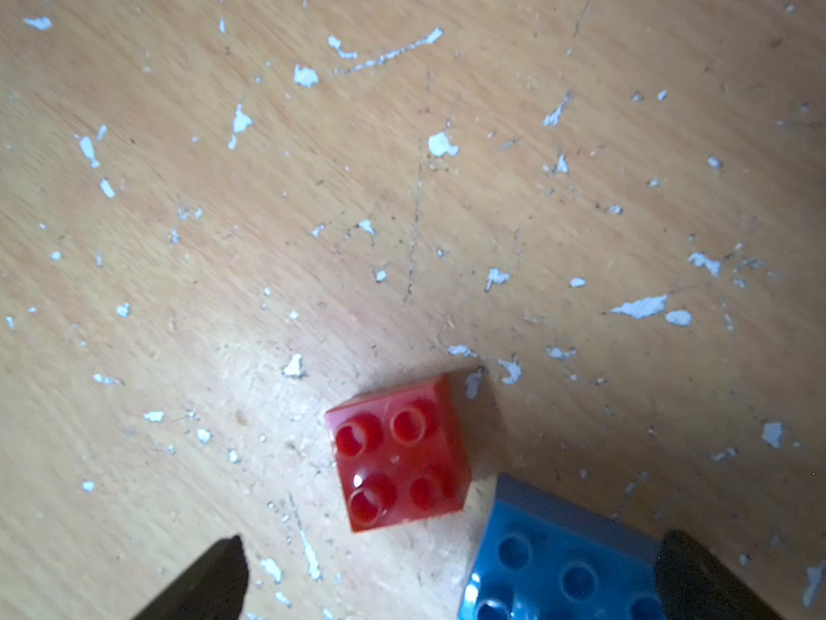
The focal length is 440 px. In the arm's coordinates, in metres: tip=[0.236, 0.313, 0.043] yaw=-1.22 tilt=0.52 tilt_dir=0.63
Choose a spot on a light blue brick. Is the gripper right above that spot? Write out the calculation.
Light blue brick: pixel (567, 600)
Going straight down, the gripper lands at: (452, 523)
Error right in the image: about 0.028 m
Error up in the image: about -0.016 m
Image right, in the arm's axes = (cos(yaw), sin(yaw)) = (cos(-1.22), sin(-1.22)) = (0.344, -0.939)
Image up, in the arm's axes = (-sin(yaw), cos(yaw)) = (0.939, 0.344)
Move = error right * image right + error up * image up = 0.028 * (0.344, -0.939) + (-0.016) * (0.939, 0.344) = (-0.005, -0.032) m
Goal = tip + move = (0.236, 0.313) + (-0.005, -0.032) = (0.231, 0.281) m
Distance to move = sqrt((-0.005)^2 + (-0.032)^2) = 0.032 m
Lined up (within 0.02 m)? 0.032 >= 0.02, so no
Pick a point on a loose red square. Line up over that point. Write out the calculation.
Loose red square: pixel (397, 457)
Going straight down, the gripper lands at: (452, 523)
Error right in the image: about -0.014 m
Error up in the image: about 0.014 m
Image right, in the arm's axes = (cos(yaw), sin(yaw)) = (cos(-1.22), sin(-1.22)) = (0.344, -0.939)
Image up, in the arm's axes = (-sin(yaw), cos(yaw)) = (0.939, 0.344)
Move = error right * image right + error up * image up = -0.014 * (0.344, -0.939) + 0.014 * (0.939, 0.344) = (0.008, 0.018) m
Goal = tip + move = (0.236, 0.313) + (0.008, 0.018) = (0.244, 0.331) m
Distance to move = sqrt(0.008^2 + 0.018^2) = 0.01970 m
Lined up already (within 0.02 m)? 0.01970 < 0.02, so yes
